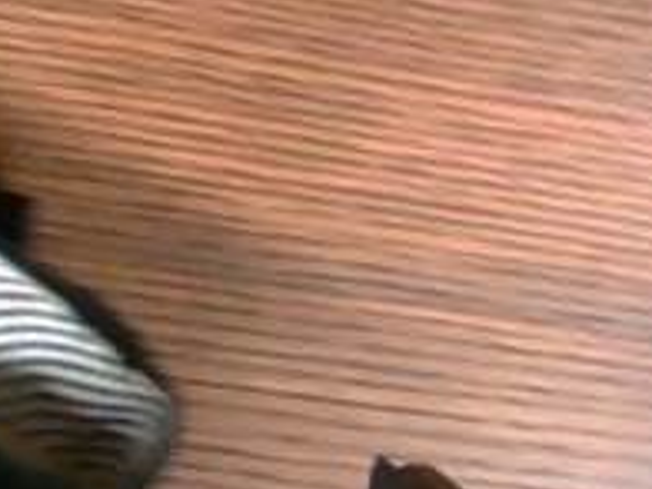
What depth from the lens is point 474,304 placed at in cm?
16.0

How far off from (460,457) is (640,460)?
0.026m

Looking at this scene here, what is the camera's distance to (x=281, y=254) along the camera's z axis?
15.2 centimetres

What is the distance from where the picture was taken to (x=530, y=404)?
16.7 cm

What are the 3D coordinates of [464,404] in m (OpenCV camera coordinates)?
(0.019, 0.022, 0.165)

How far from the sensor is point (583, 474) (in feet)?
0.564

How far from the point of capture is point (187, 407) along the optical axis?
15.7 centimetres

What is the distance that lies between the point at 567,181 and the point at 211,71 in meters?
0.051

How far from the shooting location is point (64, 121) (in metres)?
0.141

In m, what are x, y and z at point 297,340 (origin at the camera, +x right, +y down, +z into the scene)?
(-0.005, 0.013, 0.157)

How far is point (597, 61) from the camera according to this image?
152mm

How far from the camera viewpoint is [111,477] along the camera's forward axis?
156mm

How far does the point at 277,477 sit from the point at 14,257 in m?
0.052

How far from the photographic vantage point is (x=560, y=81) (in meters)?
0.152

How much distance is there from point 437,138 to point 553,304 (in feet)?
0.098

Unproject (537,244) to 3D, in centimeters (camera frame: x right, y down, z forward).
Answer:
(2.8, -0.1, 15.9)

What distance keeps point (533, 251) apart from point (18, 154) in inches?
2.85
